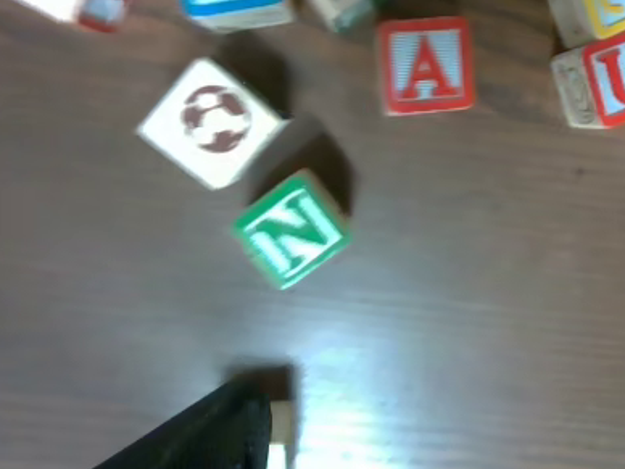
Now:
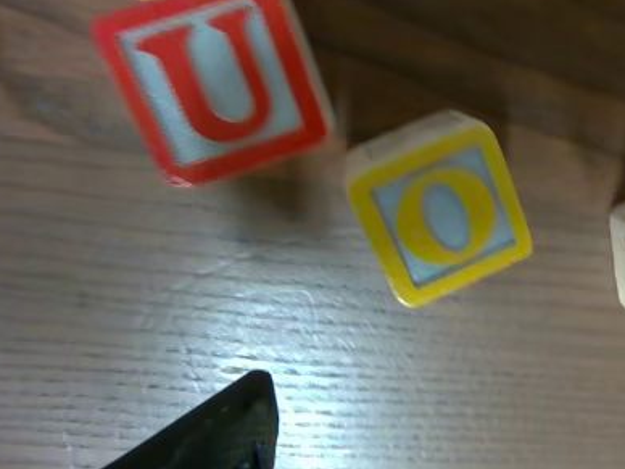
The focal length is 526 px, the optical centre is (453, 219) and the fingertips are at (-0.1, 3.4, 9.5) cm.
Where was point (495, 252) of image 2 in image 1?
out of view
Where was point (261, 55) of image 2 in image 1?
out of view
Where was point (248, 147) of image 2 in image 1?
out of view
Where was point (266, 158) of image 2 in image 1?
out of view
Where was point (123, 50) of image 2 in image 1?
[591, 62]
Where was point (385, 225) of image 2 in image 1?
out of view
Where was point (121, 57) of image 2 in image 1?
[590, 65]
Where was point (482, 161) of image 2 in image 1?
out of view
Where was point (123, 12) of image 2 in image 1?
[593, 44]
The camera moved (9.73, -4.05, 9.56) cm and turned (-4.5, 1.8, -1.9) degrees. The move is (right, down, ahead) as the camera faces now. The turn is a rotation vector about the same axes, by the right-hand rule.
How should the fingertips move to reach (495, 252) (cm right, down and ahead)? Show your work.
Match in image 1: out of view, so can't triangulate
Depth ≈ 10.4 cm
Right of the camera = (x - centre x) · depth / focal length = (495 - 453) · 10.4 / 526 = 0.8 cm
Down from the camera = (y - centre y) · depth / focal length = (252 - 219) · 10.4 / 526 = 0.7 cm
Offset = (right, down, depth) - fingertips = (0.8, 0.7, 10.4) - (-0.1, 3.4, 9.5) = (0.9, -2.7, 0.9) cm
Would closing now pinch that exact spot? no
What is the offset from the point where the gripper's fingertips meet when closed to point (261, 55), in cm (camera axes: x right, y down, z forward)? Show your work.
Match in image 1: out of view, so can't triangulate
Depth ≈ 8.7 cm
Right of the camera = (x - centre x) · depth / focal length = (261 - 453) · 8.7 / 526 = -3.2 cm
Down from the camera = (y - centre y) · depth / focal length = (55 - 219) · 8.7 / 526 = -2.7 cm
Offset = (right, down, depth) - fingertips = (-3.2, -2.7, 8.7) - (-0.1, 3.4, 9.5) = (-3.1, -6.1, -0.8) cm
Would closing now pinch that exact spot? no
